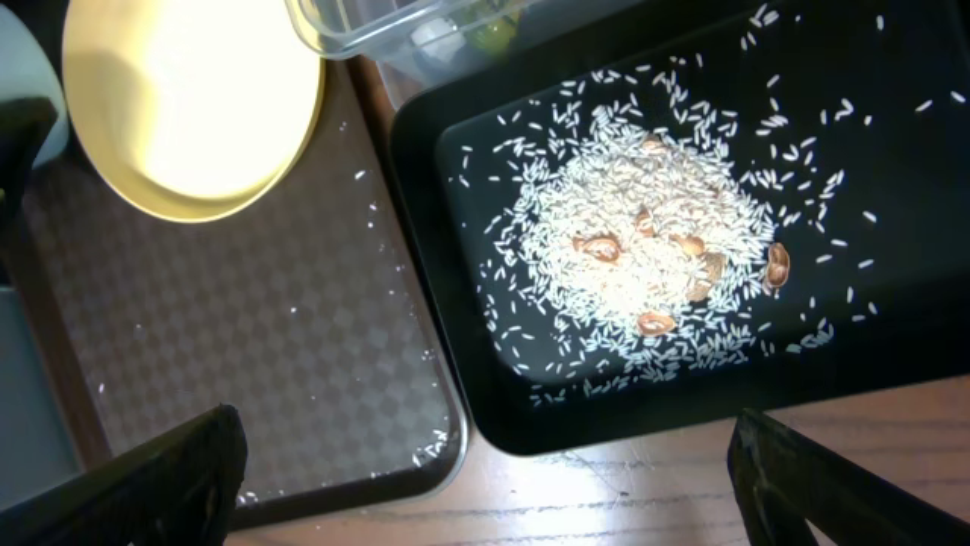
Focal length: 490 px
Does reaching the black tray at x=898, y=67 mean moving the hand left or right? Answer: right
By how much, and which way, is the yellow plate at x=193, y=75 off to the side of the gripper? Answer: 18.3 cm to the left
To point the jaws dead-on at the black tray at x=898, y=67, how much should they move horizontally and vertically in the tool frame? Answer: 18.6 cm to the right / 6.3 cm up
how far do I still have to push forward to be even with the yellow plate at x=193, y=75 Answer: approx. 25.8 cm
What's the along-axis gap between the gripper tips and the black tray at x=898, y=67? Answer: approx. 16.6 cm
